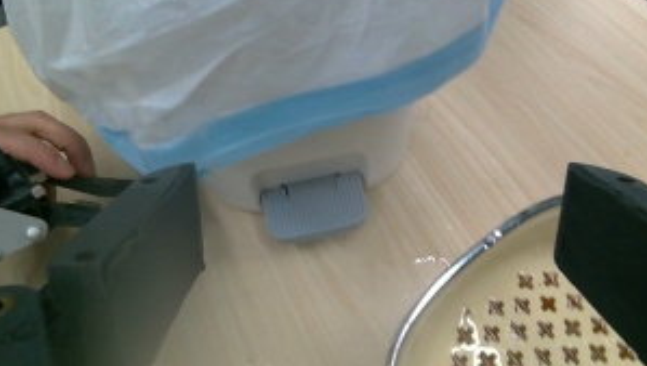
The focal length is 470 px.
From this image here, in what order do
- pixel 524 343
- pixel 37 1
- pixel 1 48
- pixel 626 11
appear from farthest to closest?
pixel 1 48 → pixel 626 11 → pixel 524 343 → pixel 37 1

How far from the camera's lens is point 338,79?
0.576 ft

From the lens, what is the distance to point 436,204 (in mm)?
339

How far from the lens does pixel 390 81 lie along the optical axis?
0.575ft

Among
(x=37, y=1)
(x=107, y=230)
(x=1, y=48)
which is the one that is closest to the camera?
(x=107, y=230)

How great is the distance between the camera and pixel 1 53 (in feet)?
1.50

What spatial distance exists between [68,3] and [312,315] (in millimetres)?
228

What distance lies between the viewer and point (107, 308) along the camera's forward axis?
0.07 m

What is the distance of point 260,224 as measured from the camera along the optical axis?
0.34 metres

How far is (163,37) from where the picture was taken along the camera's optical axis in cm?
14.9

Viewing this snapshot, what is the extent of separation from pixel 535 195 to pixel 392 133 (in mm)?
126

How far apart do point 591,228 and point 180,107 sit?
137 mm

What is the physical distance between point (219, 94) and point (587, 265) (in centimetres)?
13.0

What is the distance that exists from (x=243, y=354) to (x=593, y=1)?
16.99 inches

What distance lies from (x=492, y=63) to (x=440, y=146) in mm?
100

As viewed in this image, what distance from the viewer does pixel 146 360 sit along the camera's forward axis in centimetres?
7.6

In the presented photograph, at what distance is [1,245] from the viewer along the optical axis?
9.05 inches

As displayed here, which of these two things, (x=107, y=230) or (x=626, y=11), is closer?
(x=107, y=230)

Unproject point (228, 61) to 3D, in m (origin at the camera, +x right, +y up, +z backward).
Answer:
(-0.032, 0.042, -0.160)

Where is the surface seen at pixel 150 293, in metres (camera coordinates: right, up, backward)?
(-0.028, -0.018, -0.078)

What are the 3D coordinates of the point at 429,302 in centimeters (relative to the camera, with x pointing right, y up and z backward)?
(4.1, -4.5, -18.1)

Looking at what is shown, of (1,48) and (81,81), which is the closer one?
(81,81)

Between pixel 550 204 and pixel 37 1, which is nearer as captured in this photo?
pixel 37 1
